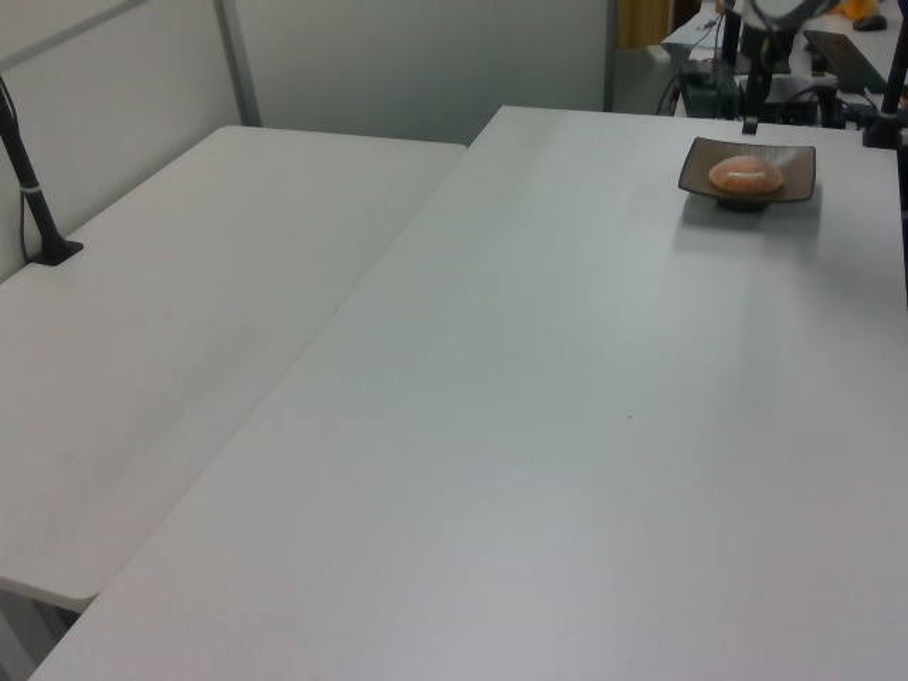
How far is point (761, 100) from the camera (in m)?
1.293
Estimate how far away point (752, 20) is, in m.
1.251
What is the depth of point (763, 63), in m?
1.287
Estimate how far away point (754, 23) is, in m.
1.251
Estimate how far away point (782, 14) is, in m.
1.106
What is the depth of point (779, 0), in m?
1.095
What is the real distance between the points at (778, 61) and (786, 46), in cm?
2.4
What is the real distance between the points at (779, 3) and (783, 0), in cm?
0.7
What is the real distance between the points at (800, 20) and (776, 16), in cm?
3.0
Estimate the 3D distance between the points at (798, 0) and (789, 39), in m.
0.195
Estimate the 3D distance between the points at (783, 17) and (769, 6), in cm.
2.3
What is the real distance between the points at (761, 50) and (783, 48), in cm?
3.2
